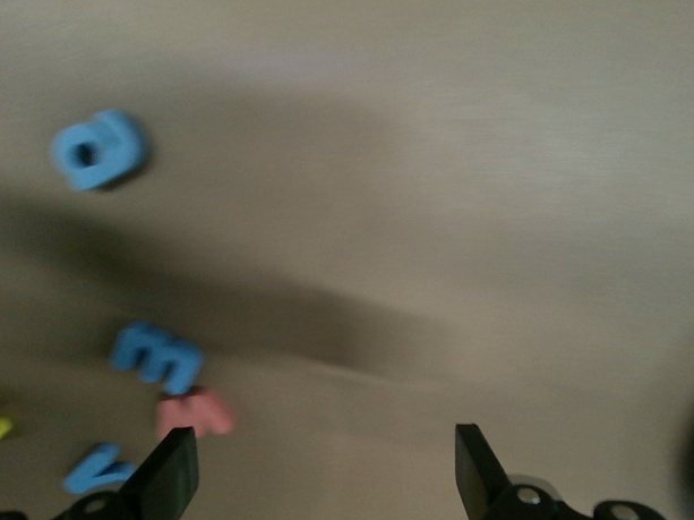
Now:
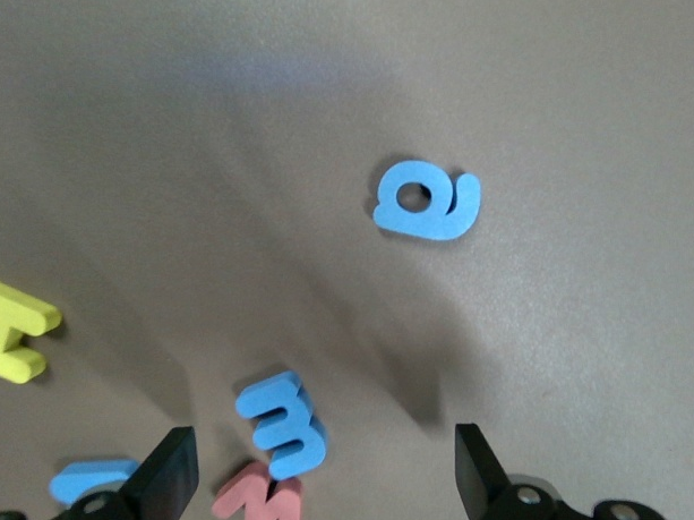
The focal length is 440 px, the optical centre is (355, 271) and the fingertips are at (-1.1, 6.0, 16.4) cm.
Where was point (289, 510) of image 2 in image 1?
[213, 411]
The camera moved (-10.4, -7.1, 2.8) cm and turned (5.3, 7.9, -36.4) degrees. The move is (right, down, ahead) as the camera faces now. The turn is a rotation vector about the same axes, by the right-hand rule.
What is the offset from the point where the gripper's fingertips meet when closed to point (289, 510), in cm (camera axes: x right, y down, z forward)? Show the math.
In image 1: (213, 411)
Lens distortion: small
Without the rotation = (213, 411) rotated by (-5.3, -7.9, 36.4) degrees = (66, 322)
Shift in x = 66 − 289 = -223 px
Pixels from centre = 66 − 355 = -289 px
Depth = (focal length × move right − pixels from centre × move ahead) ÷ shift = (440 × (-10.4) − (-289) × 2.8) ÷ (-223) = (-4576 − (-809.2)) ÷ (-223) = -3766.8 ÷ (-223) = 16.9 cm
Right of the camera = (x − centre x) × depth ÷ focal length = (289 − 355) × 16.9 ÷ 440 = -2.5 cm
Down from the camera = (y − centre y) × depth ÷ focal length = (510 − 271) × 16.9 ÷ 440 = 9.2 cm
Offset = (right, down, depth) − fingertips = (-2.5, 9.2, 16.9) − (-1.1, 6.0, 16.4) = (-1.4, 3.2, 0.5) cm
Between the fingers? no
